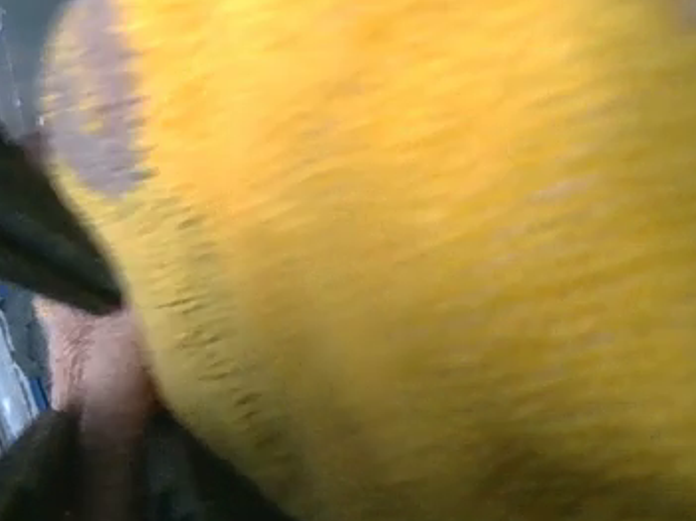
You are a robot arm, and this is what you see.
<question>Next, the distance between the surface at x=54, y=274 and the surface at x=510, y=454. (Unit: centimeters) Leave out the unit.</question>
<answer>7.5</answer>
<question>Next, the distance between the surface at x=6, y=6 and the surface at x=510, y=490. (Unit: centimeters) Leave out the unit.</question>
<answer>16.8</answer>
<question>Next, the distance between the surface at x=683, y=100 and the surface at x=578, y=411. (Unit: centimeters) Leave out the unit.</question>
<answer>2.1</answer>
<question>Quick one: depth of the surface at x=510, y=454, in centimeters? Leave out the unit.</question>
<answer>6.6</answer>
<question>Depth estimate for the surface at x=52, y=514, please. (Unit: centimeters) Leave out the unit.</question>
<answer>10.3</answer>
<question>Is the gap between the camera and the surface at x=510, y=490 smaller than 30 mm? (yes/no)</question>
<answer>No.</answer>
